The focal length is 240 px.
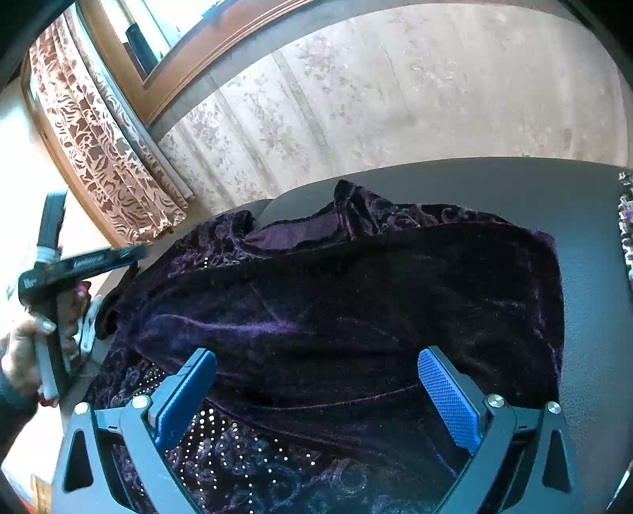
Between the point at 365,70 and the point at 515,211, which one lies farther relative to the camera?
the point at 365,70

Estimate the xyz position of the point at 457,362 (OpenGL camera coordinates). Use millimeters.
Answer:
(70, -45, -101)

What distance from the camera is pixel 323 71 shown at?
0.326 metres

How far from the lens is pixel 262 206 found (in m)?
0.345

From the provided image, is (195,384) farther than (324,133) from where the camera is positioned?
No

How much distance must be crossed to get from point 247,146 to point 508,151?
559mm

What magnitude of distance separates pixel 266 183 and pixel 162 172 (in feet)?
0.978

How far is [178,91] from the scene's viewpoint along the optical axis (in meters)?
0.403

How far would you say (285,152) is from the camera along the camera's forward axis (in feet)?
1.622

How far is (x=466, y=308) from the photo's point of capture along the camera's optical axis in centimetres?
11.7

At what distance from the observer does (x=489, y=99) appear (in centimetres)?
24.8

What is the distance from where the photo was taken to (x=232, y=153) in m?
0.529

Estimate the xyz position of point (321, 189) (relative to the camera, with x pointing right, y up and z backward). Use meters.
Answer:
(0.007, 0.105, -0.298)

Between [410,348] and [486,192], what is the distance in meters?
0.169

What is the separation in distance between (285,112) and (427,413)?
0.522 metres

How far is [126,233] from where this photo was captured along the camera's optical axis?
25.89 inches

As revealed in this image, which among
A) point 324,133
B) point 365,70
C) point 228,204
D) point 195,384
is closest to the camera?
point 195,384
